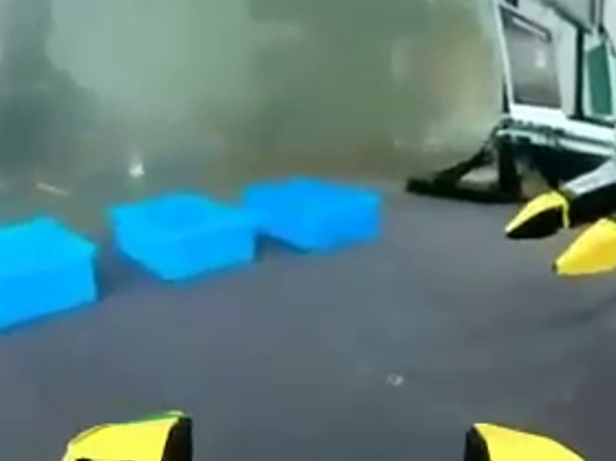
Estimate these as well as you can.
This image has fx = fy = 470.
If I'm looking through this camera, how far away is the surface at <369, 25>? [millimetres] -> 943 millimeters
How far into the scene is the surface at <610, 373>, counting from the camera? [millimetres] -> 273 millimeters
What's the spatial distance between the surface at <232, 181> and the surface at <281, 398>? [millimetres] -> 593 millimeters
